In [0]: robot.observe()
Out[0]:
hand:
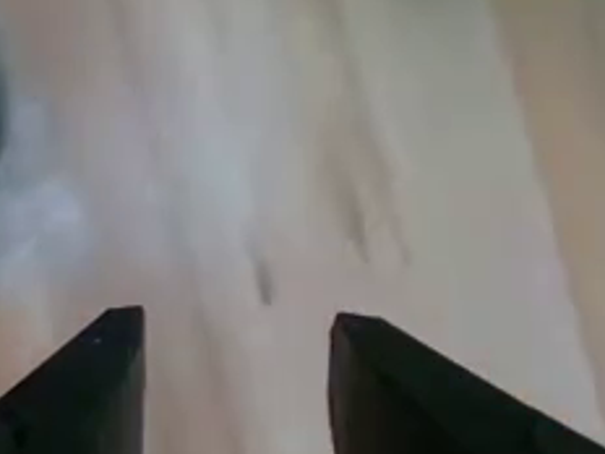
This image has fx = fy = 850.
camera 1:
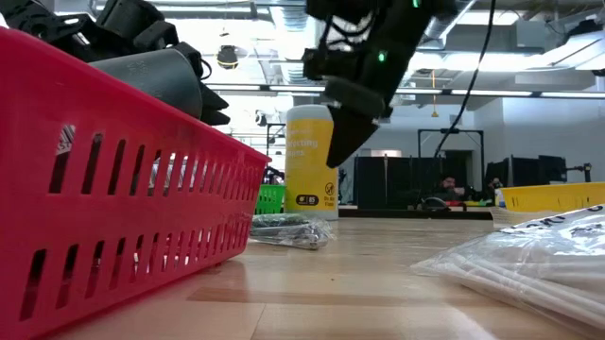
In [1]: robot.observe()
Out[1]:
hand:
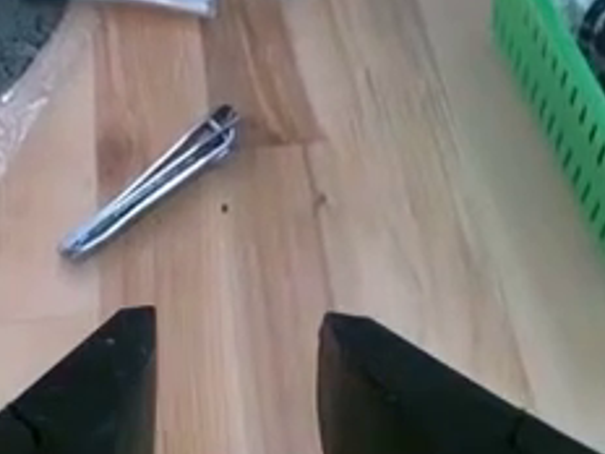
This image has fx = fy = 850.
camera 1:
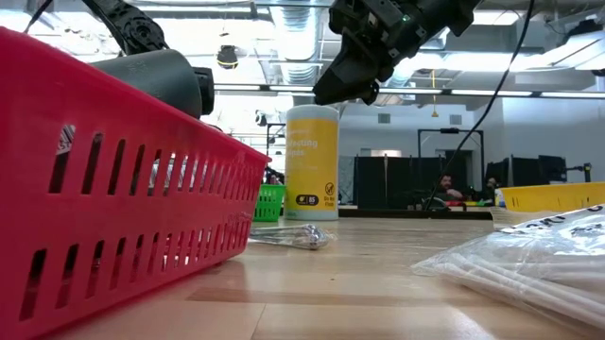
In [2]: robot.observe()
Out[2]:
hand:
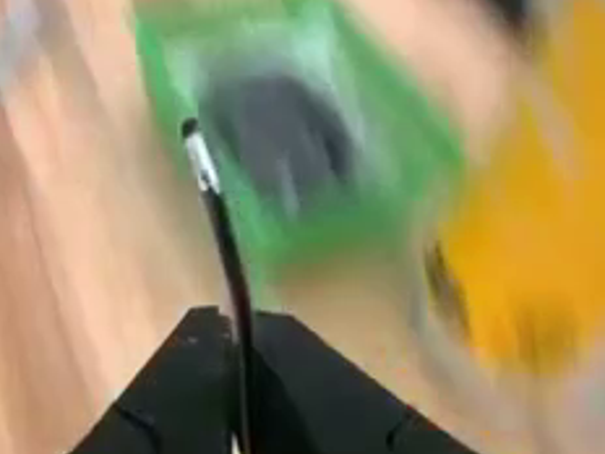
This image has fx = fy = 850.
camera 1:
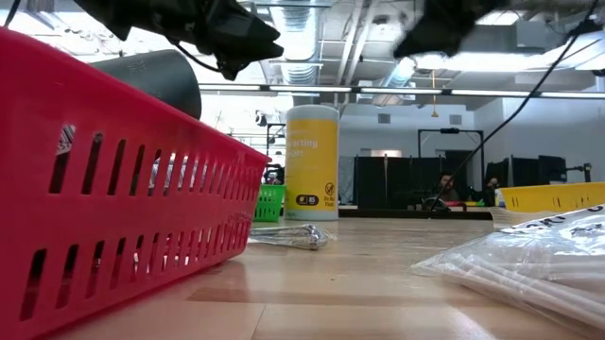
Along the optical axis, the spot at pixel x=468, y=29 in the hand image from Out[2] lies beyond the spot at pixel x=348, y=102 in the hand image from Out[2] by 129 mm.
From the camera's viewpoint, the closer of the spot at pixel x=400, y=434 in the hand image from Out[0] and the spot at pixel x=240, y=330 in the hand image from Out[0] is the spot at pixel x=400, y=434 in the hand image from Out[0].
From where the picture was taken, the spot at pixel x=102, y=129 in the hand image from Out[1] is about 310 mm away.
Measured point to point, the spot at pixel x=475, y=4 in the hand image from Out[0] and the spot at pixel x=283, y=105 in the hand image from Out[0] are 63 mm apart.
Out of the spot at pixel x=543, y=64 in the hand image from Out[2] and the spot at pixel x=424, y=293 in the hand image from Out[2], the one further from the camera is the spot at pixel x=424, y=293 in the hand image from Out[2].
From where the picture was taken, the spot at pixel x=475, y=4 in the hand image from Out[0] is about 228 mm away.
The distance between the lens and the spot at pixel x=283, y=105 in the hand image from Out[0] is 202 mm.
